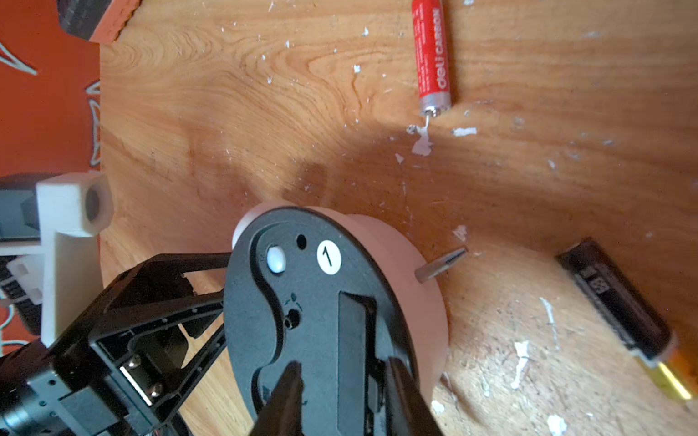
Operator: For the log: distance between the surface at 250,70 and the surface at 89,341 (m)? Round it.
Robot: 0.19
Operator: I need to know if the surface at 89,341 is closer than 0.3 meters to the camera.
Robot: Yes.
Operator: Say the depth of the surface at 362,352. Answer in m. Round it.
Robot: 0.12
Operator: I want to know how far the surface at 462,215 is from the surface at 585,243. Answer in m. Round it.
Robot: 0.05
